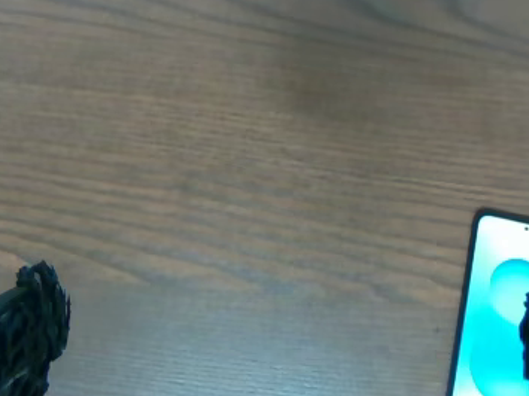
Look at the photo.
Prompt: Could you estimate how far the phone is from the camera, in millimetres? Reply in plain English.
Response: Close to 355 millimeters.

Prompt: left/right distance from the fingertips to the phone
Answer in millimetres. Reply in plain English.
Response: I'd say 165 millimeters to the right.

